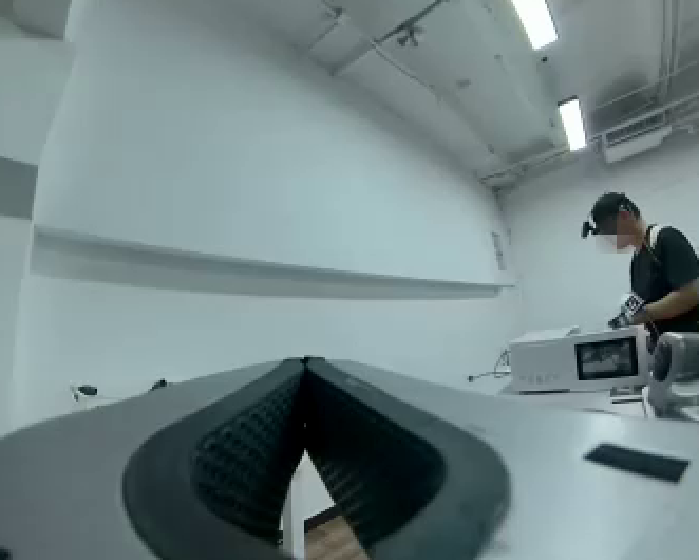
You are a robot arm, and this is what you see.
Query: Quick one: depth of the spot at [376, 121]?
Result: 247.7 centimetres.
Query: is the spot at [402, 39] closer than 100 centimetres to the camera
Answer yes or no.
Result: No.
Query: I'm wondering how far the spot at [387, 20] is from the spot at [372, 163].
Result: 105.5 centimetres.
